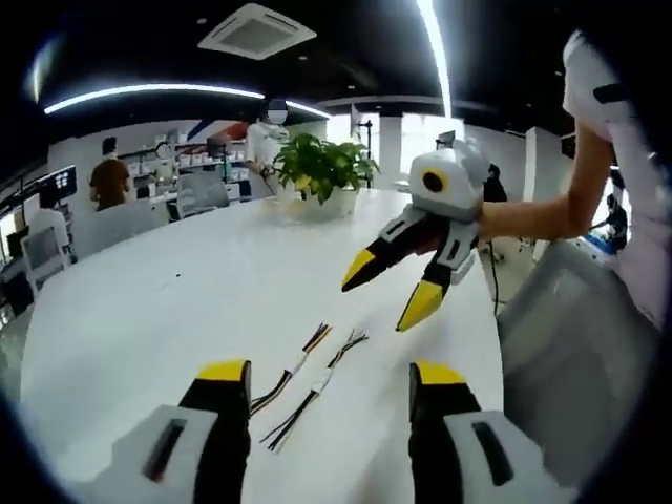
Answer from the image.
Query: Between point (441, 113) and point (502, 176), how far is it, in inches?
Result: approximately 79.2 in
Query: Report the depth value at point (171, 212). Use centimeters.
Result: approximately 241.7 cm
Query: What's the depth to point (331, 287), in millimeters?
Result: approximately 390 mm
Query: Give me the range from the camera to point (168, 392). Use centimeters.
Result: approximately 16.0 cm
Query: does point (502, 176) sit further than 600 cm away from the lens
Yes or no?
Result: no
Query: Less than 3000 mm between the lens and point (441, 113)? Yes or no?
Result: no
